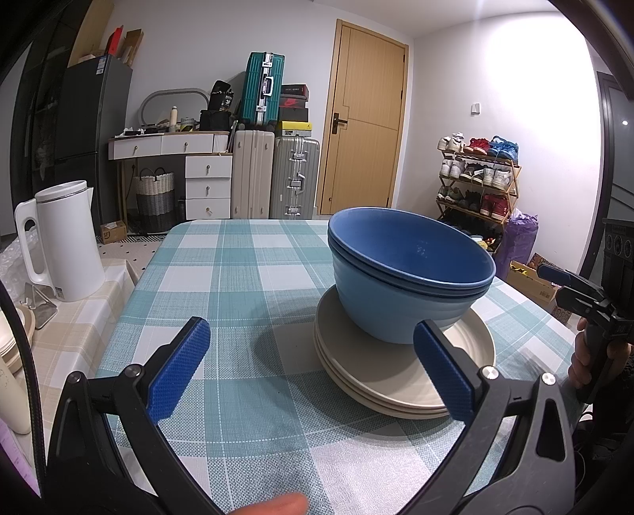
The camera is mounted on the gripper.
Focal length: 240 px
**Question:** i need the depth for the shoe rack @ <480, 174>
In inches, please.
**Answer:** 66.2in

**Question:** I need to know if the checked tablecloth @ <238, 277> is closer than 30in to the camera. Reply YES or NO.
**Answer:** YES

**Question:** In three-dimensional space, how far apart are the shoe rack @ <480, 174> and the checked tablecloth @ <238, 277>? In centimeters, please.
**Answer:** 217.9cm

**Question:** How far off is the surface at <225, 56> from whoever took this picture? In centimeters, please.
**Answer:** 182.2cm

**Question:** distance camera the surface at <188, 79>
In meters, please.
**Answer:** 1.807m

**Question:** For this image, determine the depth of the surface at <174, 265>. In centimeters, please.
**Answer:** 40.2cm

